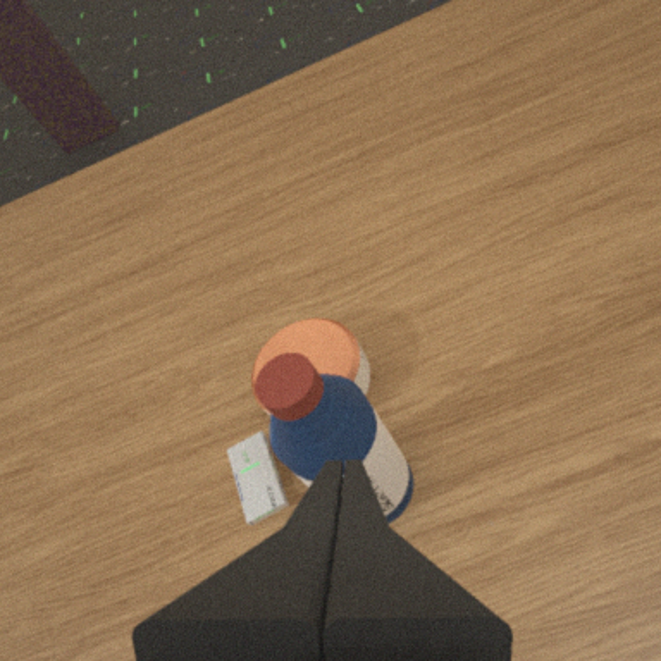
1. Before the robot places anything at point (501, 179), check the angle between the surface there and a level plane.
0 degrees
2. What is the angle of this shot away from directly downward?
40 degrees
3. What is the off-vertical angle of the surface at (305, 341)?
90 degrees
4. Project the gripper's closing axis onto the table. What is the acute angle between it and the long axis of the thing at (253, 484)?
67 degrees
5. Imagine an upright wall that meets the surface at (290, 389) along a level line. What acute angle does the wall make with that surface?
90 degrees
